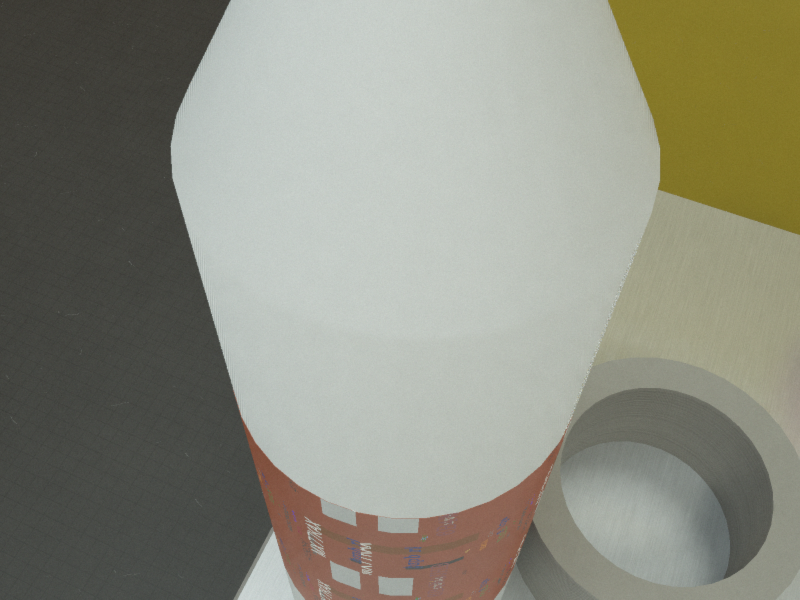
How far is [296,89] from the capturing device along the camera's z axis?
4.95 inches

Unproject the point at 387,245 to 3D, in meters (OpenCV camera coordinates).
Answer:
(-0.002, -0.008, 0.131)

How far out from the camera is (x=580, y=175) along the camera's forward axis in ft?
0.44

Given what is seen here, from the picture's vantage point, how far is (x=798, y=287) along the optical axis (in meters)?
0.43

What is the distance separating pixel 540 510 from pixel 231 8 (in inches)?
8.88

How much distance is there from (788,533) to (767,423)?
0.04 m

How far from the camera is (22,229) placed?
1236mm

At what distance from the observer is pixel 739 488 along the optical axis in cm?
34.9

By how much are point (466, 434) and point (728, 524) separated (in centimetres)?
23.7

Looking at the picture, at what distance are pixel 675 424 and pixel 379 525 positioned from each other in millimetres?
194

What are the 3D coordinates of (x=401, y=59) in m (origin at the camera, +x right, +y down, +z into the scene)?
(0.000, -0.032, 0.118)

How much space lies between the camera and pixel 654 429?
371 millimetres

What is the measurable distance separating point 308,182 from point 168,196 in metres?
1.19

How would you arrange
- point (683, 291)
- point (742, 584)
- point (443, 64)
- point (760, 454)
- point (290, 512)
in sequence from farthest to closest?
point (683, 291), point (760, 454), point (742, 584), point (290, 512), point (443, 64)

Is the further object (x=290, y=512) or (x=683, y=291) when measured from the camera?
(x=683, y=291)

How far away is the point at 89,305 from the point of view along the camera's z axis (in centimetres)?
116.8

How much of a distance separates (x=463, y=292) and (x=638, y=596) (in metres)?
0.20

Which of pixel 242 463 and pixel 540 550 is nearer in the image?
pixel 540 550

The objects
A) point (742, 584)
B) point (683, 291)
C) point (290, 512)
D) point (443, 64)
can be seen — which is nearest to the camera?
point (443, 64)

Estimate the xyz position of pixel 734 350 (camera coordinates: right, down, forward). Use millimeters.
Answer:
(153, 23, 410)

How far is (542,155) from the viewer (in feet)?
0.42

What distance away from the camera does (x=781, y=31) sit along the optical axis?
53.5 centimetres
